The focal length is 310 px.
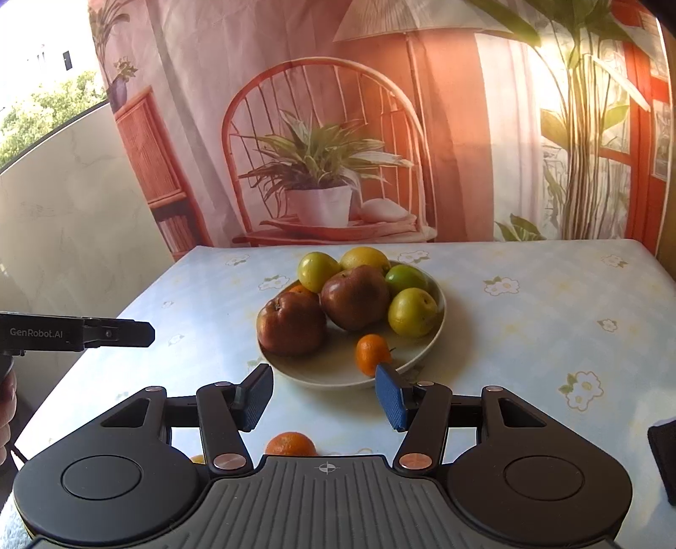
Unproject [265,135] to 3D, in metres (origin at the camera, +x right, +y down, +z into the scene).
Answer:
(-0.110, -0.301, 0.540)

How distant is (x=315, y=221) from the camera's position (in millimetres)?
625

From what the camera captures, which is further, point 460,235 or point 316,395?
point 460,235

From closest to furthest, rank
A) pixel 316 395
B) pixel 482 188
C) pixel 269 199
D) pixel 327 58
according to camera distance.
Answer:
pixel 316 395
pixel 327 58
pixel 482 188
pixel 269 199

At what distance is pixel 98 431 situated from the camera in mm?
55

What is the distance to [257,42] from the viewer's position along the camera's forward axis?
41.6cm

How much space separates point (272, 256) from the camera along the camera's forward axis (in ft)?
1.729

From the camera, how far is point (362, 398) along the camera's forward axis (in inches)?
10.22

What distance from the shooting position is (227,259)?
1.865ft

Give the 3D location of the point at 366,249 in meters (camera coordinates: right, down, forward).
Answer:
(0.048, -0.050, 0.350)

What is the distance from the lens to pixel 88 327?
149 mm

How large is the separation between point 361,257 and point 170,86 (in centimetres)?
57.6

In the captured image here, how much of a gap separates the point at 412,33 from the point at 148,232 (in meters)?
0.977

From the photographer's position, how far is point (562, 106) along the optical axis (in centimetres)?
32.1

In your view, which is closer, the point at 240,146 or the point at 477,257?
the point at 477,257

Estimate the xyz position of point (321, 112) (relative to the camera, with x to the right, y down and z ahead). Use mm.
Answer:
(-4, -310, 476)

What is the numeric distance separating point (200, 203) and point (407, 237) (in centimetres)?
48.1

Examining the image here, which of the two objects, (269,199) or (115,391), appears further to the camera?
(269,199)

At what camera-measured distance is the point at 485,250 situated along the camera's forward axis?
0.397 m

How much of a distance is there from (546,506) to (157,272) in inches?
46.53

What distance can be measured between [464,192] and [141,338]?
0.517 m

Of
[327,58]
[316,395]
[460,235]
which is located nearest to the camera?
[316,395]

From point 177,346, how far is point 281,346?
0.595 feet
